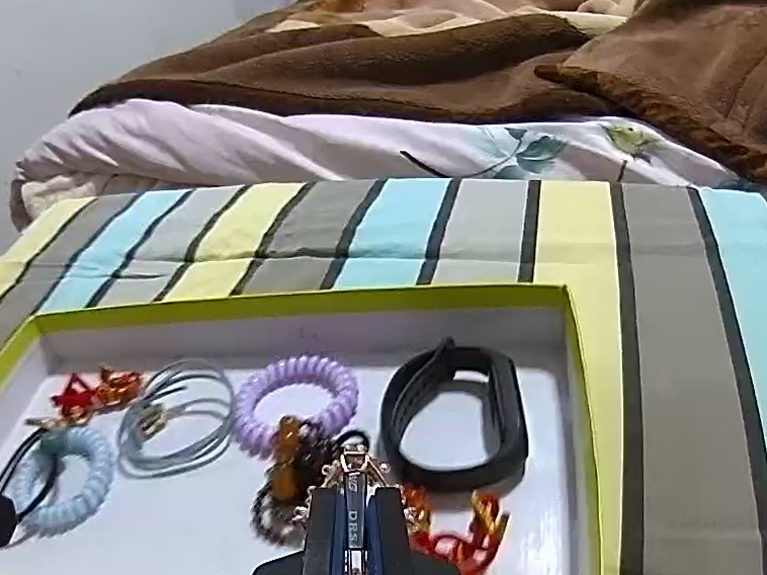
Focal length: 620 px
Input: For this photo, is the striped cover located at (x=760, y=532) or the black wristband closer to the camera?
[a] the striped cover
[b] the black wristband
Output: a
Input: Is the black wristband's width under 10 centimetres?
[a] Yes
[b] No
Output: a
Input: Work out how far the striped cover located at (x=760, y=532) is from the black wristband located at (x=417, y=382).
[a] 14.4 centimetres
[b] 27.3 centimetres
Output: a
